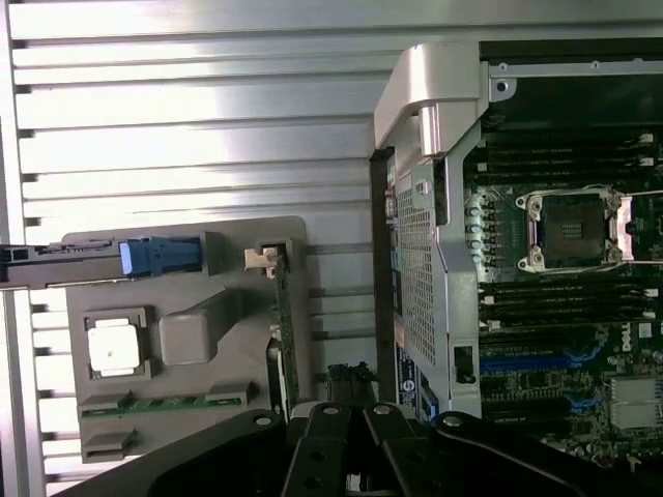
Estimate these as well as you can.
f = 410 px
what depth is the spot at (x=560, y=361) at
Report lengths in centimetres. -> ~36.4 cm.
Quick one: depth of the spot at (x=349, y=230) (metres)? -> ~0.378 m.
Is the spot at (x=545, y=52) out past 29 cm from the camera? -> No.
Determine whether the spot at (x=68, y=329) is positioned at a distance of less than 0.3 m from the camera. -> No.
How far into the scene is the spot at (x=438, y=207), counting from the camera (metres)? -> ~0.227 m.
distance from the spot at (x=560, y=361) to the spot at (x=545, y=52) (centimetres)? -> ~27.2 cm.
